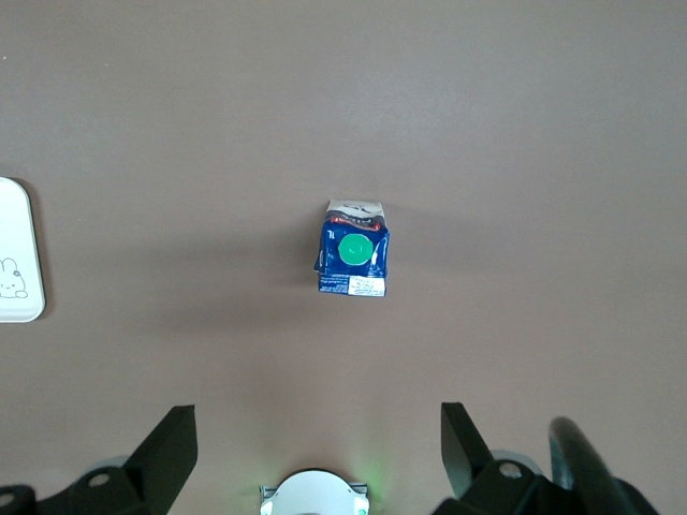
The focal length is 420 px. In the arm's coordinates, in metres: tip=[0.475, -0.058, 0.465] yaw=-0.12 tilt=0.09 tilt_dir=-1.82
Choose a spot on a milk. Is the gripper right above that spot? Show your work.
Milk: at (354, 261)
Spot straight below the gripper: (335, 262)
Offset right in the picture ≈ 0.019 m
Offset up in the picture ≈ 0.001 m
Picture right, in the arm's axes = (cos(yaw), sin(yaw)) = (cos(-0.12), sin(-0.12)) = (0.993, -0.120)
Picture up, in the arm's axes = (-sin(yaw), cos(yaw)) = (0.120, 0.993)
Move = offset right × picture right + offset up × picture up = 0.019 × (0.993, -0.120) + 0.001 × (0.120, 0.993) = (0.019, -0.001) m
Target = tip + move = (0.475, -0.058) + (0.019, -0.001) = (0.494, -0.059) m
Length of the move = √(0.019² + (-0.001)²) = 0.019 m
Lined up (within 0.02 m)? 0.019 < 0.02, so yes
